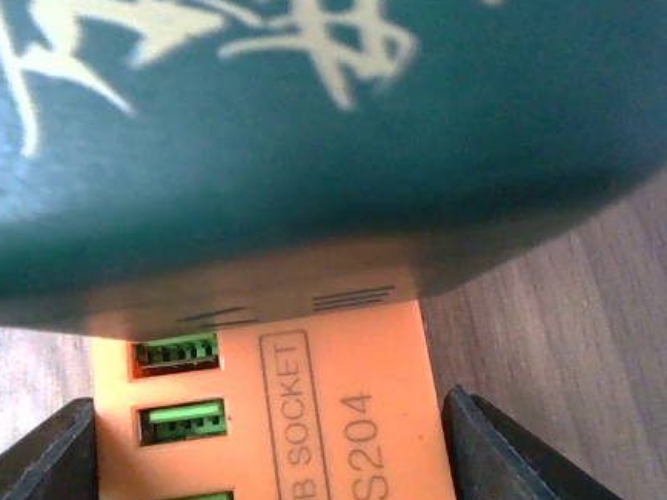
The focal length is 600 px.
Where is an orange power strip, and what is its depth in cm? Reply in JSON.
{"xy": [275, 457], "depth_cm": 8.3}
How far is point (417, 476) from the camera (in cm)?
8.2
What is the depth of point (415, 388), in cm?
8.5
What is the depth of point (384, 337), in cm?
8.7
